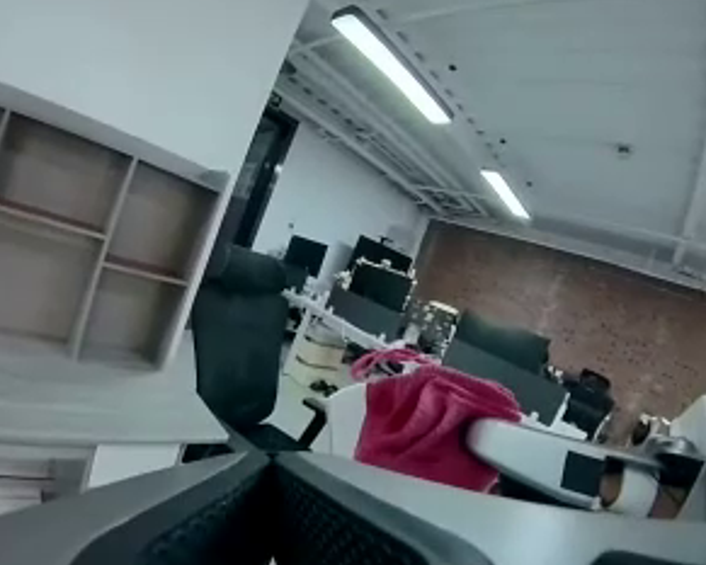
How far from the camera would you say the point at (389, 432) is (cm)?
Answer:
About 21.8 centimetres from the camera.
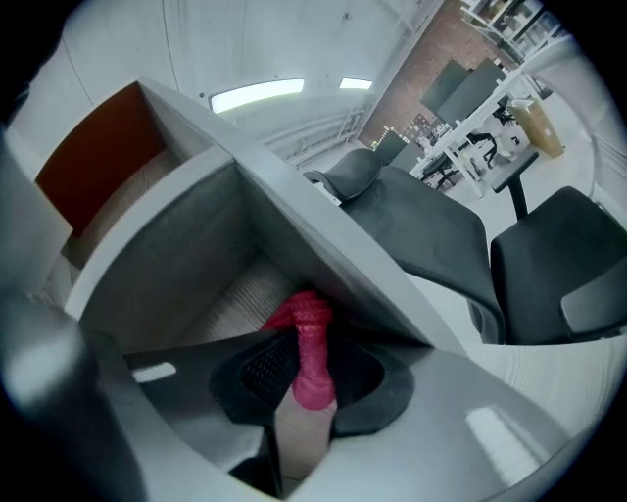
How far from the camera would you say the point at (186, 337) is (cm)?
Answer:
About 11.9 centimetres from the camera.
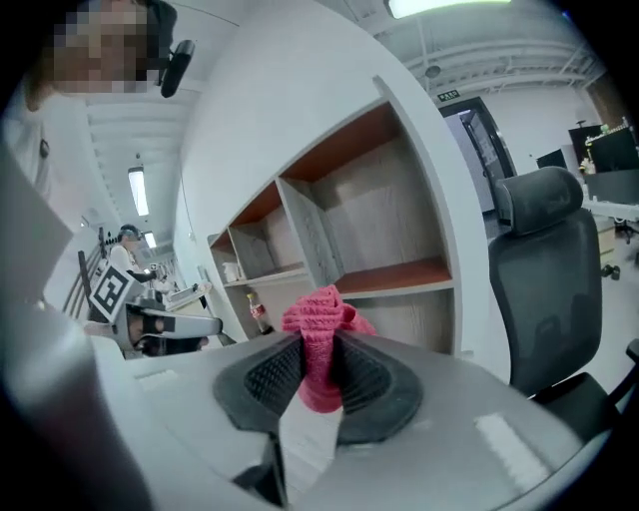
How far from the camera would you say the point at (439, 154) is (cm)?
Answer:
About 21.6 centimetres from the camera.
